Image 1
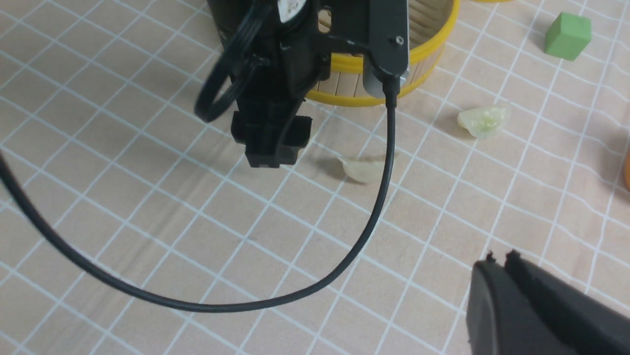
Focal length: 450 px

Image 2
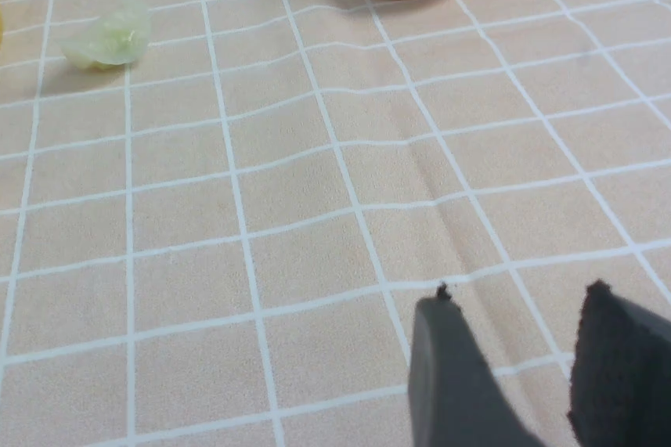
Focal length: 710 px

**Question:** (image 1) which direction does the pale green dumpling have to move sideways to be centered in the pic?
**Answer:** Left.

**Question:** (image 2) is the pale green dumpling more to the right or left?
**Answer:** Left.

